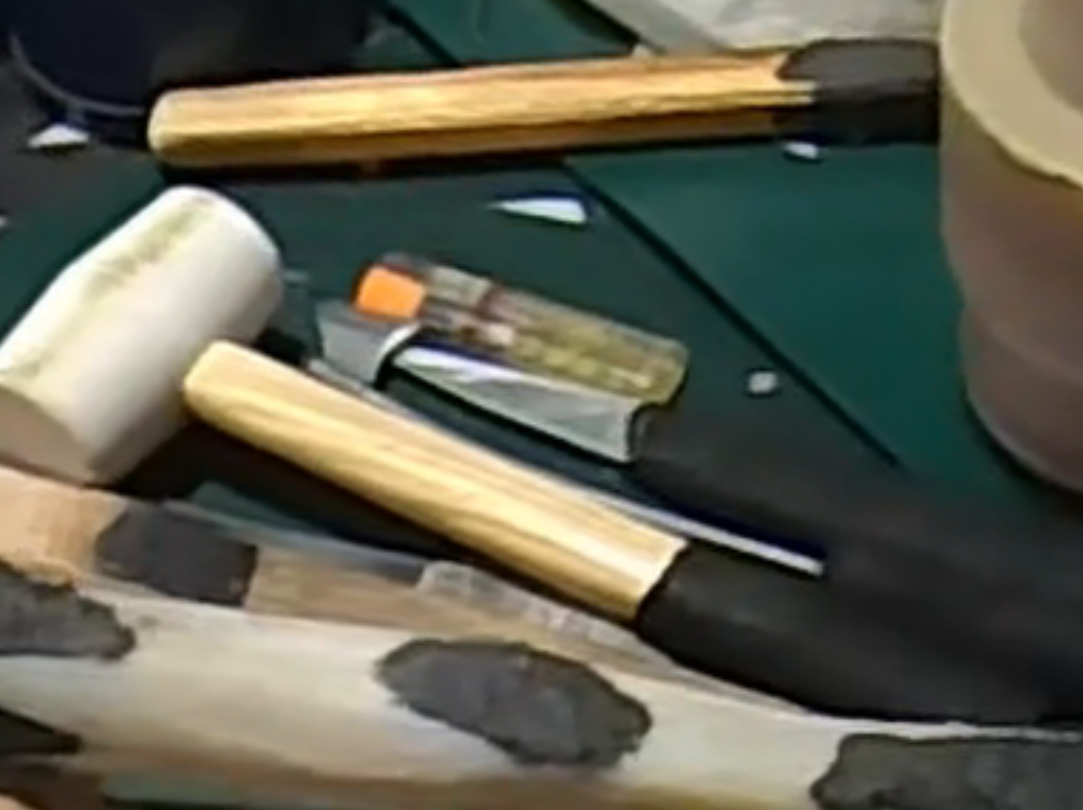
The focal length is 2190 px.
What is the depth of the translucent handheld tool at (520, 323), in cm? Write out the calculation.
Edges: (360, 275), (682, 383)
Real span across the line of sight ≈ 8.7 cm
Span in the image = √((682 - 360)² + (383 - 275)²) = 340 px
Distance from the camera = focal length · real span / span in the image = 2190 · 8.7 / 340 = 56.0 cm
